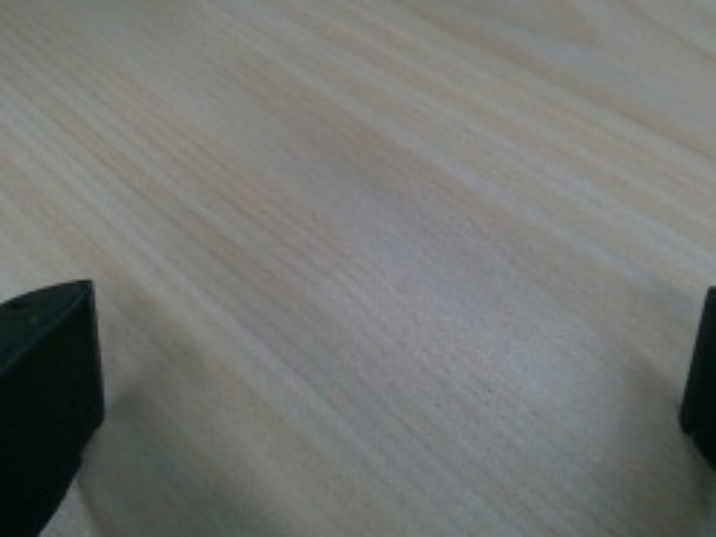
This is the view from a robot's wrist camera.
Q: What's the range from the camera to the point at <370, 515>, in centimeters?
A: 9.4
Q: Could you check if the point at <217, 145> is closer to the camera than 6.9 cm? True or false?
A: False
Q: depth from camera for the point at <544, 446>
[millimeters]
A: 100
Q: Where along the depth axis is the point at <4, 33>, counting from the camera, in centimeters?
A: 13.4
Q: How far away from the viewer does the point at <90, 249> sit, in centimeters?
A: 11.1
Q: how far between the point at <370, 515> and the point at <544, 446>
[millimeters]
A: 29
